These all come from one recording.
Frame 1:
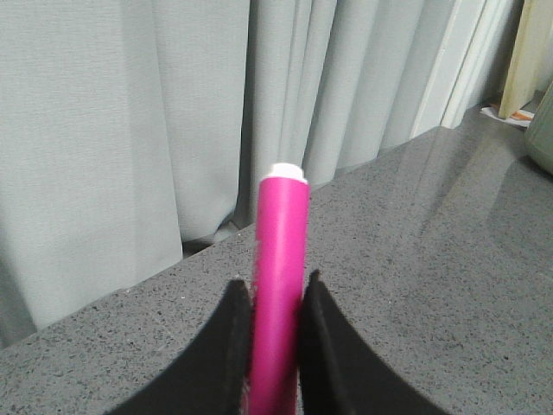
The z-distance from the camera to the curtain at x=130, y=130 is 27.5 cm.
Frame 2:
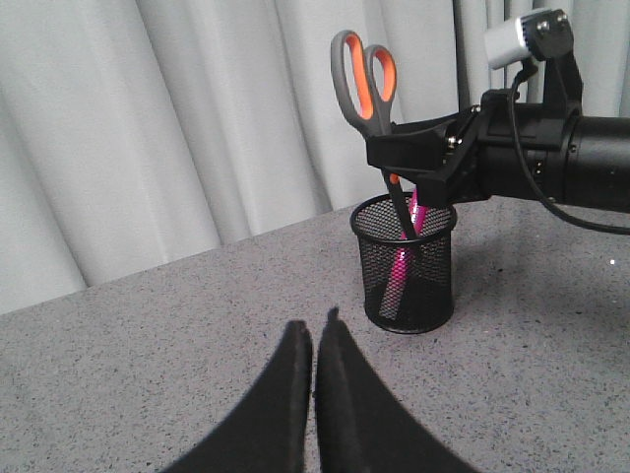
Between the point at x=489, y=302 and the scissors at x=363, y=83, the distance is 23.3 cm.
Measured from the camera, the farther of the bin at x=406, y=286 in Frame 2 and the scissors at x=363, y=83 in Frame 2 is the bin.
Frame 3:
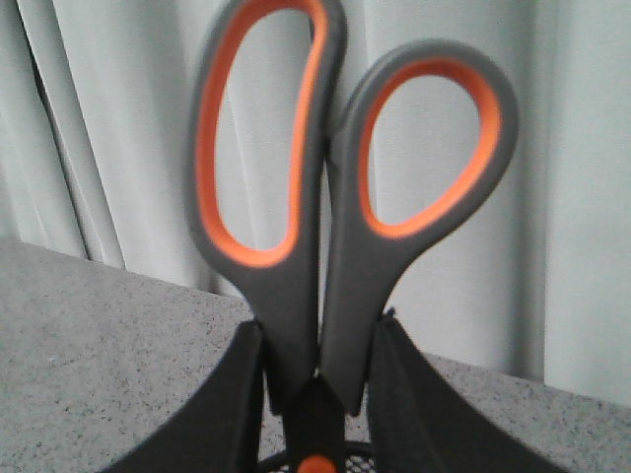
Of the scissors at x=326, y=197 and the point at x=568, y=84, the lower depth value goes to the scissors at x=326, y=197.
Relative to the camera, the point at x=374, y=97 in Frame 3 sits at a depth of 10.8 cm.
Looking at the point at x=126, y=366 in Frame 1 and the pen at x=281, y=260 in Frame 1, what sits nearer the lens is the pen at x=281, y=260 in Frame 1.
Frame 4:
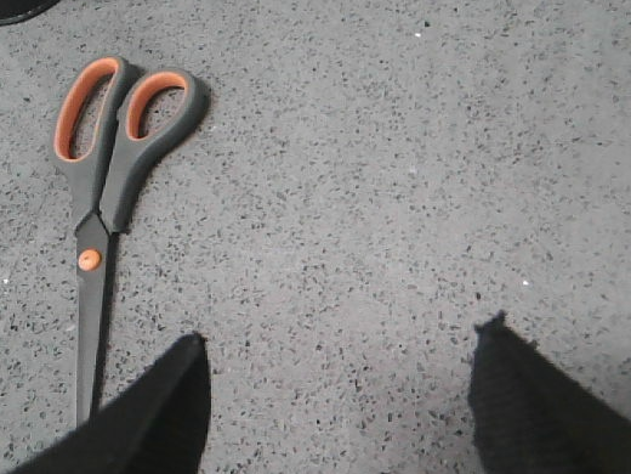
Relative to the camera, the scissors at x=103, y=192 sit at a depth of 29.1 cm.
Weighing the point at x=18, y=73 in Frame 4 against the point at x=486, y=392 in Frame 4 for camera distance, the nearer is the point at x=486, y=392 in Frame 4.
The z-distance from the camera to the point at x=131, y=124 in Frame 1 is 27.4 cm.
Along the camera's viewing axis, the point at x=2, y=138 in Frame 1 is 23.4 cm out.
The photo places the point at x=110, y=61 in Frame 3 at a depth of 42.3 cm.
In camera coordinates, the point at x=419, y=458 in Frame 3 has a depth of 6.4 cm.
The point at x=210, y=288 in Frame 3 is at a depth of 49.7 cm.
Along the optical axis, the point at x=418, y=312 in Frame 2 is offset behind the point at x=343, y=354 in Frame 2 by 31.4 cm.
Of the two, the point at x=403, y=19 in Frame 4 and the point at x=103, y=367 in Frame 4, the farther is the point at x=403, y=19 in Frame 4.
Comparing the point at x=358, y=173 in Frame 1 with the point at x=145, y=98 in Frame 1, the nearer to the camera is the point at x=145, y=98 in Frame 1.
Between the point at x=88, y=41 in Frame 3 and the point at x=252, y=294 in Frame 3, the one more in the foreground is the point at x=252, y=294 in Frame 3.
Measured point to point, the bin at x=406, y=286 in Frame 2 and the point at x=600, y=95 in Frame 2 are 55.7 cm apart.
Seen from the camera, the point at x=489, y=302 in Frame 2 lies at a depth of 44.1 cm.
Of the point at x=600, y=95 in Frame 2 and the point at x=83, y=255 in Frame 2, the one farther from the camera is the point at x=600, y=95 in Frame 2.
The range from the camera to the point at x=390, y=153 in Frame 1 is 65.3 cm.
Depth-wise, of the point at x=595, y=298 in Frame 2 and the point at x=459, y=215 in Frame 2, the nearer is the point at x=595, y=298 in Frame 2.
